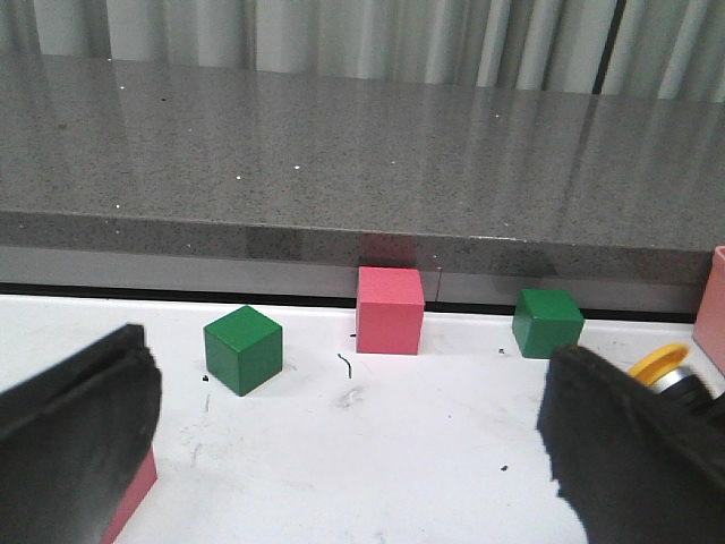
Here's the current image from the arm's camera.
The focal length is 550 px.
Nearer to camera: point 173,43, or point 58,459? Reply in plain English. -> Point 58,459.
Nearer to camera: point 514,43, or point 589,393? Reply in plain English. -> Point 589,393.
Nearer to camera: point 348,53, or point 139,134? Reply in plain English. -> Point 139,134.
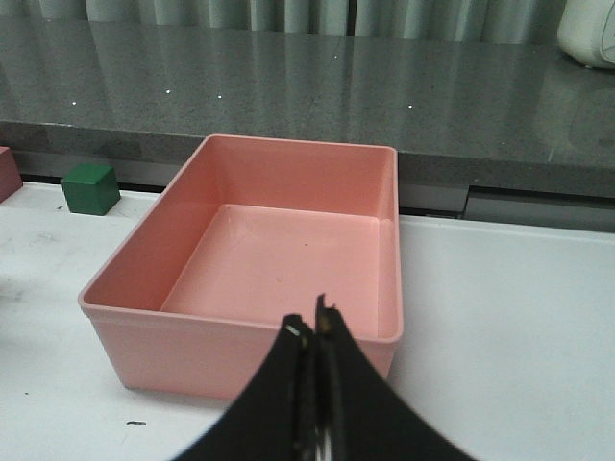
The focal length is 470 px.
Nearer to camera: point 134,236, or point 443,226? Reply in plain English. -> Point 134,236.
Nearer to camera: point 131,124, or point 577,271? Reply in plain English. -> Point 577,271.
